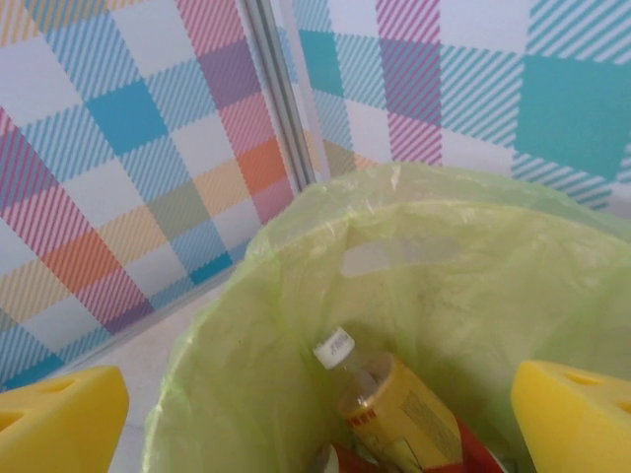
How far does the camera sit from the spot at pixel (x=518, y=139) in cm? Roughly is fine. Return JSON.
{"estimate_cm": 35}

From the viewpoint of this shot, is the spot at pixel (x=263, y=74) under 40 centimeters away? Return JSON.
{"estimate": false}

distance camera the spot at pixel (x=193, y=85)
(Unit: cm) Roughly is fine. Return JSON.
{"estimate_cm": 60}

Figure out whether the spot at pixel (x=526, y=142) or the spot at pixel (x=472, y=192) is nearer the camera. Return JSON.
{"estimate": "spot at pixel (x=472, y=192)"}

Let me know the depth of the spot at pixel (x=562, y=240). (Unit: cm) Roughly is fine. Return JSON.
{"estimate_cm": 22}

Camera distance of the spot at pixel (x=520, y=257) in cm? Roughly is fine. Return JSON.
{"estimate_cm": 25}

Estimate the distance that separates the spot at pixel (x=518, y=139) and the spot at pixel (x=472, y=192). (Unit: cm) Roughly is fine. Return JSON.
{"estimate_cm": 15}

